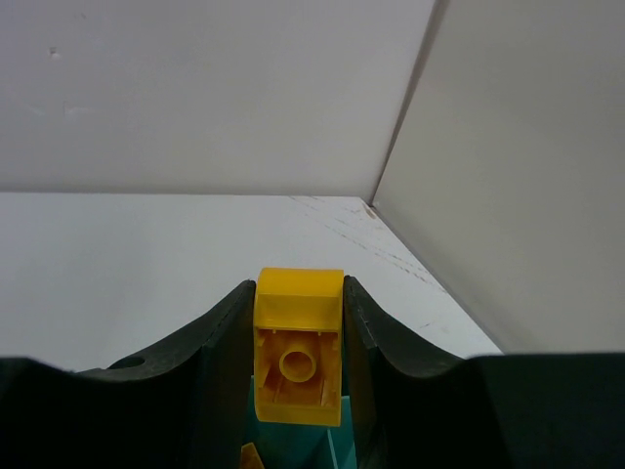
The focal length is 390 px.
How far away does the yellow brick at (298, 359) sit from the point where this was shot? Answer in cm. 14
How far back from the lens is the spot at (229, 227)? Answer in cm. 49
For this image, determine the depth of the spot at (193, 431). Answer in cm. 7
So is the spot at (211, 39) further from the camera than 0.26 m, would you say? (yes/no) yes
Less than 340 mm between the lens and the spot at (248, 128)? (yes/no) no
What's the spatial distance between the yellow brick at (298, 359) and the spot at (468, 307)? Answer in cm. 39
